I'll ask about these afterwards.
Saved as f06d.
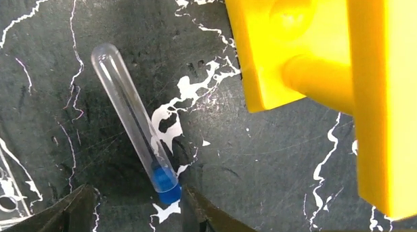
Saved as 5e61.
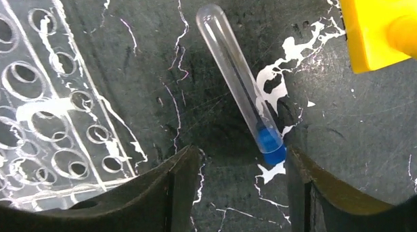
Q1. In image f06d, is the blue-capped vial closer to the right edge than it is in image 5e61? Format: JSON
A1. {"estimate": "no"}

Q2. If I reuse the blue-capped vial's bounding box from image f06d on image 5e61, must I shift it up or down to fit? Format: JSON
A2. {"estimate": "up"}

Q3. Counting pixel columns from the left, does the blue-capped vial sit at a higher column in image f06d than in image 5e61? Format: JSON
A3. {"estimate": "no"}

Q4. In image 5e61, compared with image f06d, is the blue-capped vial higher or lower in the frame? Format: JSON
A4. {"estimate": "higher"}

